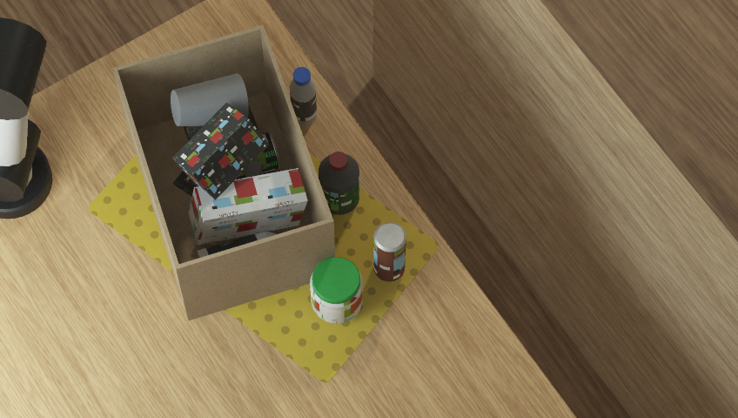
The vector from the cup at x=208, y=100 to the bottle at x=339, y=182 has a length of 0.26m.
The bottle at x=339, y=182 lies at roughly 3.02m from the camera.
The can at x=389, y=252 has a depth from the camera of 2.95m.
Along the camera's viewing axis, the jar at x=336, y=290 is 2.95m out.
